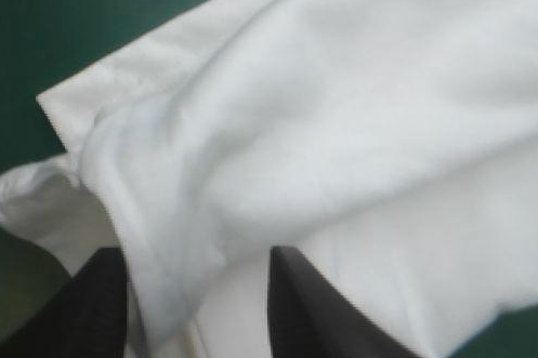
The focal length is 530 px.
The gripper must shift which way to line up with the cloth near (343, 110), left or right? right
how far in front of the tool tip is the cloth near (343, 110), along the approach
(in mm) 83
